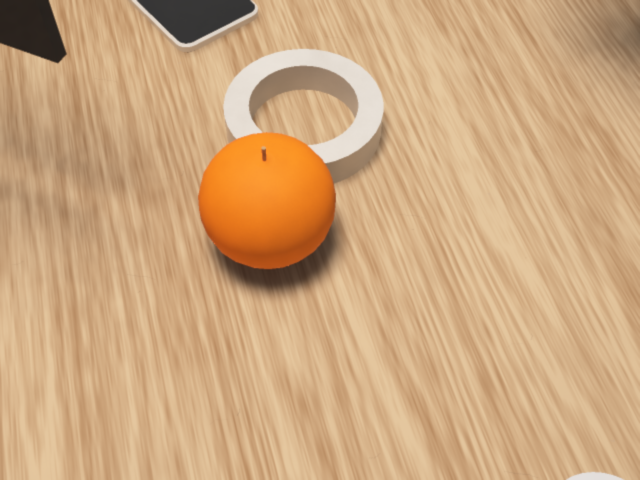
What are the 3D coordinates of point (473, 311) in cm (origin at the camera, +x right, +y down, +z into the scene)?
(9.4, 4.4, 48.7)

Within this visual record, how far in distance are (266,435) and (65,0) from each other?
0.407 meters

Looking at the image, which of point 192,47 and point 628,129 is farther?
point 192,47

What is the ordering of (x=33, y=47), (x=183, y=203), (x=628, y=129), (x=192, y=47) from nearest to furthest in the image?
(x=33, y=47) < (x=183, y=203) < (x=628, y=129) < (x=192, y=47)

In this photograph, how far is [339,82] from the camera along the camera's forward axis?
1.881 feet

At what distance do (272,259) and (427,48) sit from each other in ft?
0.818

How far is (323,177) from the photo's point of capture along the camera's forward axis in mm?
465

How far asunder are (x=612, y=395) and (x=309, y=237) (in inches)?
7.72

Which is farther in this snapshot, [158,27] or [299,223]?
[158,27]

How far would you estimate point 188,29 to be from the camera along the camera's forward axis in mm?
617

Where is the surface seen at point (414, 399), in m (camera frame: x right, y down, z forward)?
(0.054, 0.091, 0.454)

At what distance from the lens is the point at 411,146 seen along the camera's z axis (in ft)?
1.844

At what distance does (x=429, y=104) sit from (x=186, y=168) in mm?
183

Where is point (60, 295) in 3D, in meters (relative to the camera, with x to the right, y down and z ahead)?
(-0.160, 0.034, 0.491)

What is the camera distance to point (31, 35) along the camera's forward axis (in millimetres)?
410

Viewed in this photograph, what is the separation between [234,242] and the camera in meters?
0.458

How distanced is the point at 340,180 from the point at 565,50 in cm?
22.0

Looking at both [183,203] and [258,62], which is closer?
[183,203]

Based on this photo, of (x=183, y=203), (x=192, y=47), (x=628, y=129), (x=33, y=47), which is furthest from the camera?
(x=192, y=47)

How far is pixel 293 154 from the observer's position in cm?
45.9

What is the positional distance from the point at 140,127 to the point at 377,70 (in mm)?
182

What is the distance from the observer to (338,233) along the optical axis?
519 millimetres

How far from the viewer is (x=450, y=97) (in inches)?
23.22
